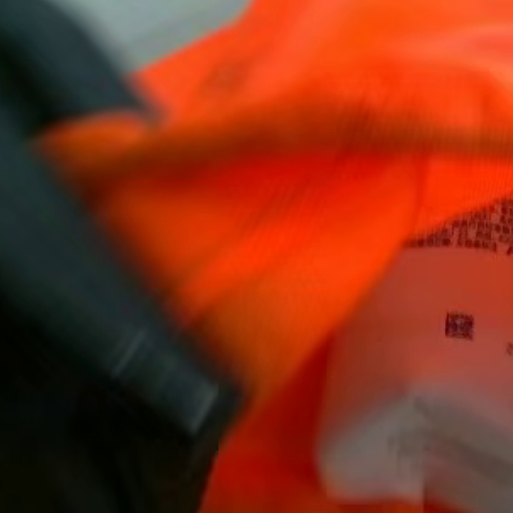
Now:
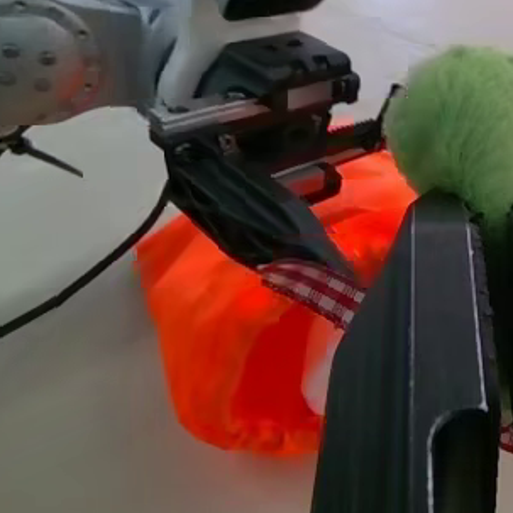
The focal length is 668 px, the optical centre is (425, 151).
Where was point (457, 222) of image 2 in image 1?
on the gripper
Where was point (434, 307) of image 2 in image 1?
on the gripper
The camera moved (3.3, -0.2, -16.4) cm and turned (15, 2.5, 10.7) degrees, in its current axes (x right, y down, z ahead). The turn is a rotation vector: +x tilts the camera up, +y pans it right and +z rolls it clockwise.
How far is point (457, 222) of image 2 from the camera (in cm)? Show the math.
Match in image 1: it moves with the camera, so can't triangulate
Depth ≈ 8.1 cm
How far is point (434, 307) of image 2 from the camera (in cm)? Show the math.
Match in image 1: it moves with the camera, so can't triangulate
Depth ≈ 6.5 cm
